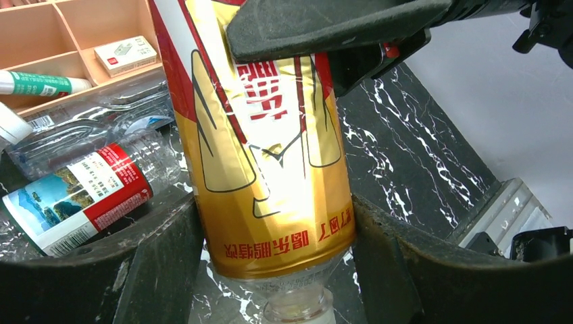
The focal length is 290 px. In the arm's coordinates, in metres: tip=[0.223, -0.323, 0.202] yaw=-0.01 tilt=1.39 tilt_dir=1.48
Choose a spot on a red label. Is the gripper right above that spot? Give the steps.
Red label: pixel (120, 202)
Where the gripper would land: (277, 201)
Gap right in the picture ≈ -0.088 m
Gap up in the picture ≈ 0.033 m
Picture right, in the arm's axes = (cos(yaw), sin(yaw)) = (cos(-0.01), sin(-0.01)) = (1.000, -0.010)
Picture up, in the arm's axes = (-sin(yaw), cos(yaw)) = (0.010, 1.000)
Move = gap right · picture right + gap up · picture up = -0.088 · (1.000, -0.010) + 0.033 · (0.010, 1.000) = (-0.088, 0.034) m
Target = tip + move = (0.223, -0.323) + (-0.088, 0.034) = (0.135, -0.289) m
Distance to move = √((-0.088)² + 0.034²) = 0.094 m
Lined up (within 0.02 m)? 0.094 ≥ 0.02, so no
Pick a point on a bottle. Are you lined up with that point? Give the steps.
Bottle: pixel (70, 204)
Where the gripper would land: (277, 201)
Gap right in the picture ≈ -0.120 m
Gap up in the picture ≈ 0.023 m
Picture right, in the arm's axes = (cos(yaw), sin(yaw)) = (cos(-0.01), sin(-0.01)) = (1.000, -0.010)
Picture up, in the arm's axes = (-sin(yaw), cos(yaw)) = (0.010, 1.000)
Move = gap right · picture right + gap up · picture up = -0.120 · (1.000, -0.010) + 0.023 · (0.010, 1.000) = (-0.120, 0.024) m
Target = tip + move = (0.223, -0.323) + (-0.120, 0.024) = (0.103, -0.299) m
Distance to move = √((-0.120)² + 0.024²) = 0.122 m
Lined up (within 0.02 m)? 0.122 ≥ 0.02, so no
